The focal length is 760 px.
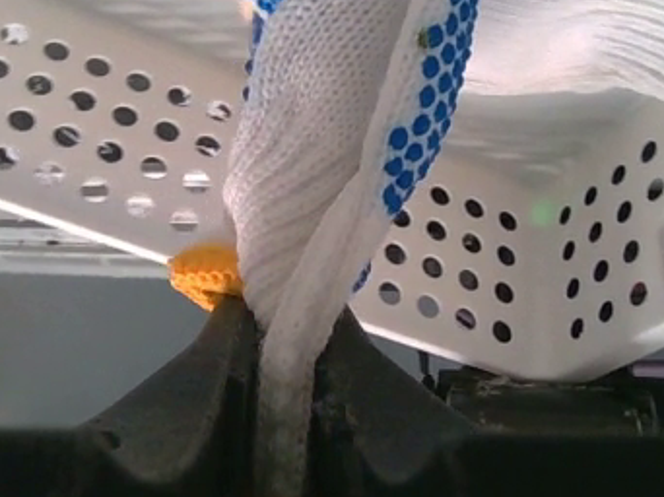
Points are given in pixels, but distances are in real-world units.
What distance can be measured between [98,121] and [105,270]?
0.194 m

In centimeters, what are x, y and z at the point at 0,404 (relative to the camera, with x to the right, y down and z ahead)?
(-29.1, 13.7, 66.4)

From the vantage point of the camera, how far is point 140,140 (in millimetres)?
252

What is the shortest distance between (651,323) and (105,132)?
184 mm

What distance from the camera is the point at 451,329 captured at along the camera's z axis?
10.67 inches

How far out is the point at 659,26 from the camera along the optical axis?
0.187 meters

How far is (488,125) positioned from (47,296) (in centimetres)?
30.8

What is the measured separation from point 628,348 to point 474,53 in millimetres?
108

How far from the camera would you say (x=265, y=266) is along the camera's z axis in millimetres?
114

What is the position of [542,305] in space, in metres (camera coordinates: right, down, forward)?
(0.080, 0.022, 0.297)

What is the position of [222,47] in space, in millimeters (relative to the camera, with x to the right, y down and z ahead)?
(-40, -73, 270)

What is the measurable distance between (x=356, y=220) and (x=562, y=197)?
0.708 ft

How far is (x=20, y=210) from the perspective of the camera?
0.751ft

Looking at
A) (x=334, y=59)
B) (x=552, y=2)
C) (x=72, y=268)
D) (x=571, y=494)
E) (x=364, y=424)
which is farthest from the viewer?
(x=72, y=268)

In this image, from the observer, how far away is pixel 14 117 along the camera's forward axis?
9.42 inches

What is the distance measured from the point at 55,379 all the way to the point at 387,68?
1.791 feet

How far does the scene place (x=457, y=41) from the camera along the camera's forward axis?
0.357 feet

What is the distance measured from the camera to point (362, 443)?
7.3 centimetres

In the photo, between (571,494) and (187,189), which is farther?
(187,189)

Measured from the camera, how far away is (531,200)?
32.1 centimetres

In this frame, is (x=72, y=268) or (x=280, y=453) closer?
(x=280, y=453)

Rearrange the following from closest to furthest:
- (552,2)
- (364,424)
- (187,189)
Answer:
(364,424)
(552,2)
(187,189)

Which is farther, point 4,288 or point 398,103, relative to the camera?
point 4,288
